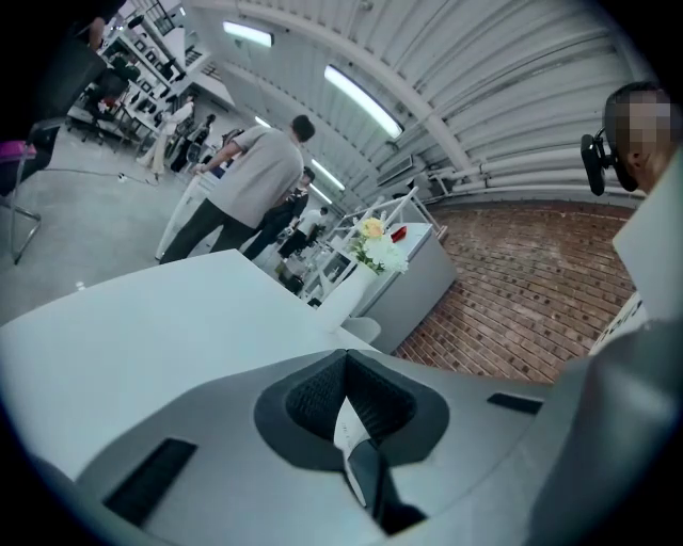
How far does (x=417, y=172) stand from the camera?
2.04 m

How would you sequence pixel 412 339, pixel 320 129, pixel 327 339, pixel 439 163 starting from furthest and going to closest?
1. pixel 320 129
2. pixel 439 163
3. pixel 412 339
4. pixel 327 339

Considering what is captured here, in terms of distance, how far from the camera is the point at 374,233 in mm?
420

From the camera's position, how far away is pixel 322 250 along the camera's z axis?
3.07 m

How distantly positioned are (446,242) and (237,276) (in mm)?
1931

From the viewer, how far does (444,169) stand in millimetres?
1726

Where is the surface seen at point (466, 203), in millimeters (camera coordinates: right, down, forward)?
(1572, -869, 1703)

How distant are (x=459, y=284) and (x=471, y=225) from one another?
29.91 inches

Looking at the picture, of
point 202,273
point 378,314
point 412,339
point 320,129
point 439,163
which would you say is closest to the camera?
point 202,273

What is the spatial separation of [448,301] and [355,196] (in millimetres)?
4225

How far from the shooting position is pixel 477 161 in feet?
4.63

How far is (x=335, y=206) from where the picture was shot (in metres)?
4.84

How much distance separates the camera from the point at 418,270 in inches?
42.37

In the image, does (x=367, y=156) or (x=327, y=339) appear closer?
(x=327, y=339)

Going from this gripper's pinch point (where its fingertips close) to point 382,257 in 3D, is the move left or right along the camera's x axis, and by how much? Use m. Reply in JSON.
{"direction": "right", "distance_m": 0.090}

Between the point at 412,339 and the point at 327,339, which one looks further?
the point at 412,339

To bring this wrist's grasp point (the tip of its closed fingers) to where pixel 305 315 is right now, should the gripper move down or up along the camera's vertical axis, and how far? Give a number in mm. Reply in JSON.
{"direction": "down", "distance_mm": 86}

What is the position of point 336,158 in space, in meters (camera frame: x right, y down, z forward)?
(-0.213, -2.894, 3.669)

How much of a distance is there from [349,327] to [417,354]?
64.7 cm

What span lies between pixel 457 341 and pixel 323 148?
470.4 centimetres

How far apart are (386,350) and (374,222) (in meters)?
1.14

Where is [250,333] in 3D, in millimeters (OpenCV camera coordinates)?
(-172, 115, 257)

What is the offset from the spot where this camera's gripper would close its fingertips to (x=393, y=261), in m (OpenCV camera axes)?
(0.119, -0.076, 0.303)

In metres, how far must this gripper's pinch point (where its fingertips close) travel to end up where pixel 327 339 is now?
0.37

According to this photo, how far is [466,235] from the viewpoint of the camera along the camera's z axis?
1.44 metres

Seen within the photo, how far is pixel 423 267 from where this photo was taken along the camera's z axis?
107.8 centimetres

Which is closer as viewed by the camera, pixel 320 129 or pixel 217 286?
pixel 217 286
